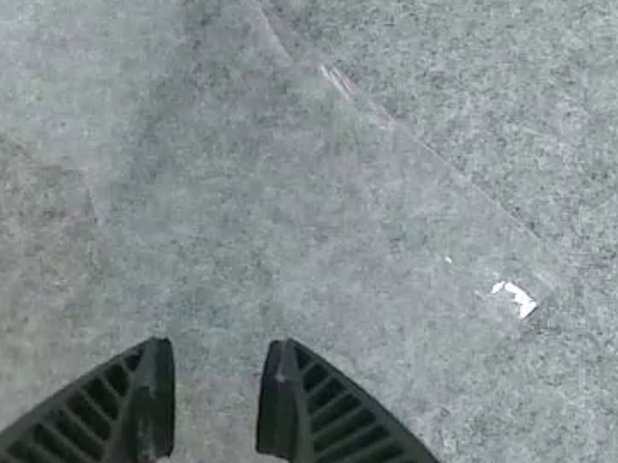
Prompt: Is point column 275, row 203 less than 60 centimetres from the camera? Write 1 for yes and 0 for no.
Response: 1

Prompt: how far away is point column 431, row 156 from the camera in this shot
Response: approx. 28 centimetres

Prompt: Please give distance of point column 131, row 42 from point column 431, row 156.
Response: approx. 11 centimetres

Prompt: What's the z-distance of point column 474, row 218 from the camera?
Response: approx. 27 centimetres

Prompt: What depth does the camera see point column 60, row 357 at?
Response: approx. 26 centimetres

